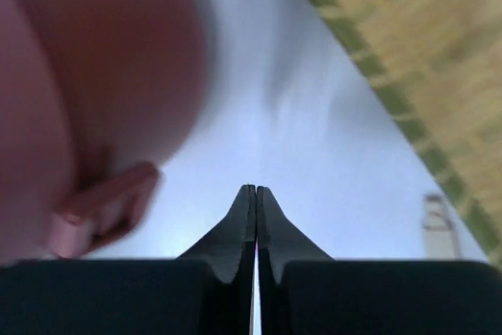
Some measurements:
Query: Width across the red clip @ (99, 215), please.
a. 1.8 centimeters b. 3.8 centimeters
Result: b.
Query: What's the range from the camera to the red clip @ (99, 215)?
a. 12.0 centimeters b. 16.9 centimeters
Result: a.
